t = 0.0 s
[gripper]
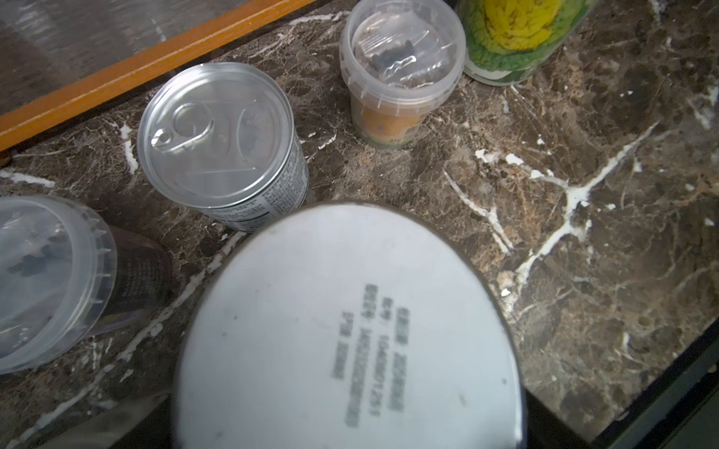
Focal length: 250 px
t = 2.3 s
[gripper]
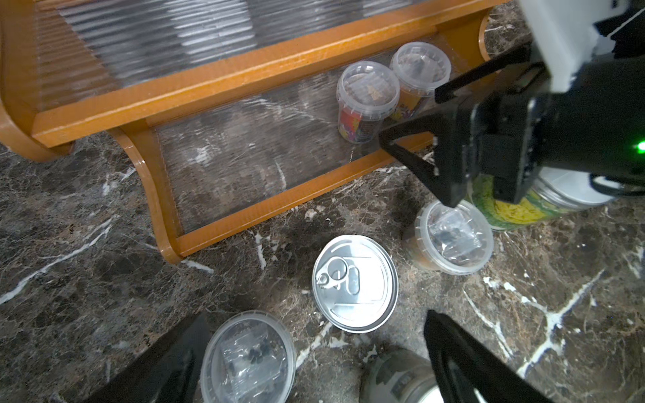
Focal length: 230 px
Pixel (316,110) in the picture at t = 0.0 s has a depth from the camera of 0.20 metres.
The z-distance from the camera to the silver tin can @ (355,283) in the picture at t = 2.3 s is 0.20 metres.
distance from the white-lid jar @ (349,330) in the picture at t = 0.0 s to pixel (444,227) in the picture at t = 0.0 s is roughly 0.14 metres
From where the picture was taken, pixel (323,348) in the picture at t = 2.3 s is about 0.23 metres away.
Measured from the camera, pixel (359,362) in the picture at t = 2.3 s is 0.23 metres away.
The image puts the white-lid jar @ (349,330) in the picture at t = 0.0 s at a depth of 0.06 metres.
